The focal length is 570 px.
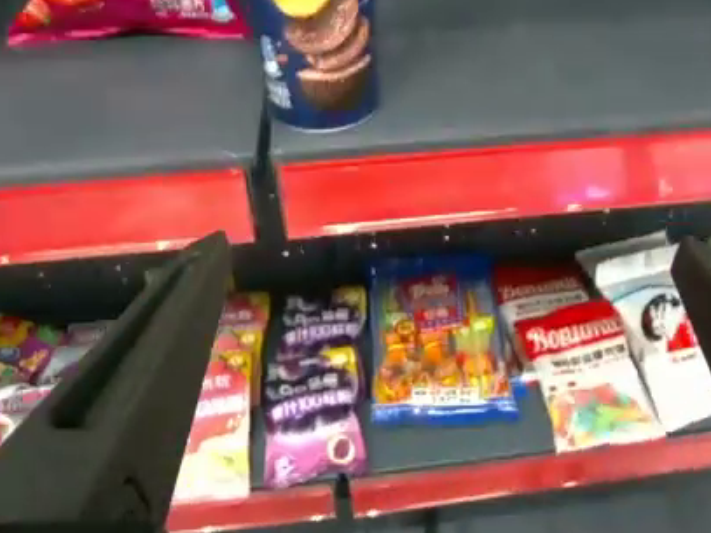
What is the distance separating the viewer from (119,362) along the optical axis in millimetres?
97

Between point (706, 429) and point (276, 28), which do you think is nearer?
point (276, 28)

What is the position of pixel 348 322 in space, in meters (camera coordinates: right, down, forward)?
(-0.007, 0.072, 0.737)

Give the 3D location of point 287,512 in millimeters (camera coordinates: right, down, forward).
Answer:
(-72, 268, 626)

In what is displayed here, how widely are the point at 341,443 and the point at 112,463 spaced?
1.868 feet

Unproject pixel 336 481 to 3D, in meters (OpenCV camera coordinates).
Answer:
(-0.019, 0.230, 0.612)

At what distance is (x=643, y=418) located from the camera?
609 millimetres

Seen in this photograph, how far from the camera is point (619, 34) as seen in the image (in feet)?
1.274

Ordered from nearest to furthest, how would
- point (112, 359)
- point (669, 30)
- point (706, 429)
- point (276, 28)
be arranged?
point (112, 359) < point (276, 28) < point (669, 30) < point (706, 429)

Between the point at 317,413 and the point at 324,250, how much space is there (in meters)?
0.225

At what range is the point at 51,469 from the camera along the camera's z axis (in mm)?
75

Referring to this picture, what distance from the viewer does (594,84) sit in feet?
1.116

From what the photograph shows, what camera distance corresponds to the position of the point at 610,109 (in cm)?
31.7

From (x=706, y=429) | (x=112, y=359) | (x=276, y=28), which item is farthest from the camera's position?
(x=706, y=429)

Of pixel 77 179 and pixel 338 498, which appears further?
pixel 338 498

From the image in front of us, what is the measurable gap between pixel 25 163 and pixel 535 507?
2.391 feet

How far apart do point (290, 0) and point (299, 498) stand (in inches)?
20.10

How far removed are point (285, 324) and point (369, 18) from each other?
508mm

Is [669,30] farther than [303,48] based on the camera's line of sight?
Yes

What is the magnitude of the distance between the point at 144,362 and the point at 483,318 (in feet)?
2.070

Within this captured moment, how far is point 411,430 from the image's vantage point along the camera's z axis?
62.9 centimetres

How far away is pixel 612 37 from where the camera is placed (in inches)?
15.15

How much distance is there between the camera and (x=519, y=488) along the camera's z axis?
0.623m
